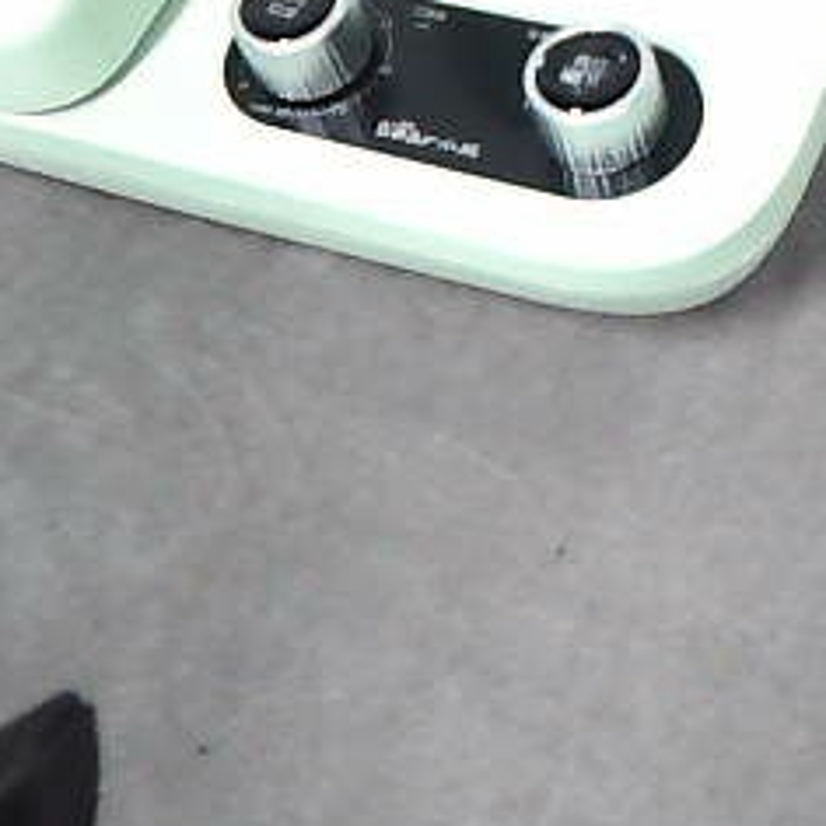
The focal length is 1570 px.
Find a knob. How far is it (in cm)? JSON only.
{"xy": [302, 19], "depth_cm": 40.6}
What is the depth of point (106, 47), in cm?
42.3
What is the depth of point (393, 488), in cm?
41.8
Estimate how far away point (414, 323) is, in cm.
44.3
